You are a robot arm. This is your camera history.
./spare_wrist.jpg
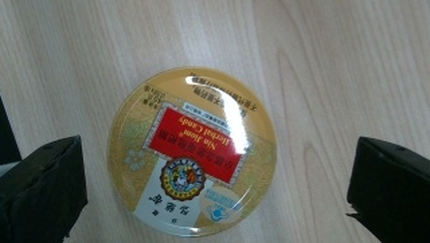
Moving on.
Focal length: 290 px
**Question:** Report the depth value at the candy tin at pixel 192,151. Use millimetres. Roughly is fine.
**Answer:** 114 millimetres.

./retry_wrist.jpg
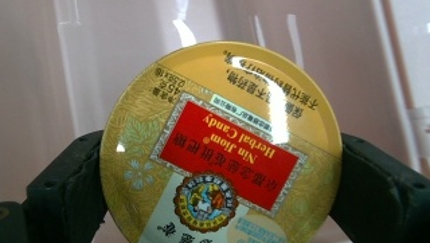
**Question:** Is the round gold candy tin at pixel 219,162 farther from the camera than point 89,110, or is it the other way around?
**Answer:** Point 89,110.

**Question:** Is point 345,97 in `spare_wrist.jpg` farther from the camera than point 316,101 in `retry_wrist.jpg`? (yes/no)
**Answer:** Yes.

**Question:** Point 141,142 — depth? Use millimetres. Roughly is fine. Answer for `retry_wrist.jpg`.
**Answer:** 78 millimetres.

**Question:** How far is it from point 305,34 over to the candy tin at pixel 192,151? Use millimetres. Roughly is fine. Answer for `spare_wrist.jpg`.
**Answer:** 89 millimetres.

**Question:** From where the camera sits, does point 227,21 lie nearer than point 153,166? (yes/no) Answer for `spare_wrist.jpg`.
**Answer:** No.

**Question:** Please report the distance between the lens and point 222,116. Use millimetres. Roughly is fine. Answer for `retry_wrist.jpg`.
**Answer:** 80 millimetres.

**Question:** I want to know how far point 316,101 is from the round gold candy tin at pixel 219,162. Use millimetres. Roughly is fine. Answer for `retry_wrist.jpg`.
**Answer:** 32 millimetres.

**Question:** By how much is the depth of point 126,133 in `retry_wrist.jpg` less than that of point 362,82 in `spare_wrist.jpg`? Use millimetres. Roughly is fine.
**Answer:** 84 millimetres.

